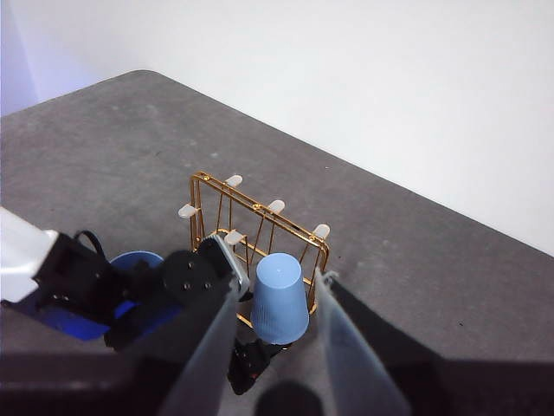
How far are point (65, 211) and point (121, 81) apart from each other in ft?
1.603

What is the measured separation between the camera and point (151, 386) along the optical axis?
63 millimetres

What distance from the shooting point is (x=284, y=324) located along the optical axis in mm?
500

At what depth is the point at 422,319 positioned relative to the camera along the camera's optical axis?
0.638m

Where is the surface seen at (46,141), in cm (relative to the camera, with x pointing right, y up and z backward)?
(-49.4, 13.5, -81.5)

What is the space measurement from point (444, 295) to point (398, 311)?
0.322 ft

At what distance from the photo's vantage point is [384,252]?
73.4cm

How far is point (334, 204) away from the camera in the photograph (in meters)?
0.813

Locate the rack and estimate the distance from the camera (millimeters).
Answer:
(260, 213), 548 millimeters

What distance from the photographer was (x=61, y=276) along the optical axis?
32.9 cm

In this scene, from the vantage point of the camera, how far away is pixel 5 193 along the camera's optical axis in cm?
69.5

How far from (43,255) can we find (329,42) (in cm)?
67.3

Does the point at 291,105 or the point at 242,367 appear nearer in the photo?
the point at 242,367

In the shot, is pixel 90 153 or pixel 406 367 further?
pixel 90 153

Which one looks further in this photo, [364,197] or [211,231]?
[364,197]

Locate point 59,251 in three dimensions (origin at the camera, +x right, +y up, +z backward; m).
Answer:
(-0.192, -0.039, -0.335)

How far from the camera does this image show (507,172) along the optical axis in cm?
75.8

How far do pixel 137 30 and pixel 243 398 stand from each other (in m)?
0.945
